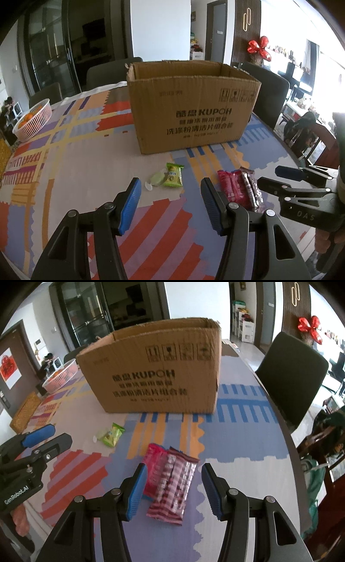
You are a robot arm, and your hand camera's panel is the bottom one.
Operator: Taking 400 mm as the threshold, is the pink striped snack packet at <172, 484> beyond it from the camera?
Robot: No.
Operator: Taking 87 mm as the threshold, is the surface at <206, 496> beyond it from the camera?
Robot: Yes.
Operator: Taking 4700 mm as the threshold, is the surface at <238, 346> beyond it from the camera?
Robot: No.
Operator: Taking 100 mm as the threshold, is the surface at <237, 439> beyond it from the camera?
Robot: Yes.
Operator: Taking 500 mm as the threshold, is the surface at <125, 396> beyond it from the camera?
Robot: No.
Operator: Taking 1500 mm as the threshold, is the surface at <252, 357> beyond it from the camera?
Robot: Yes.
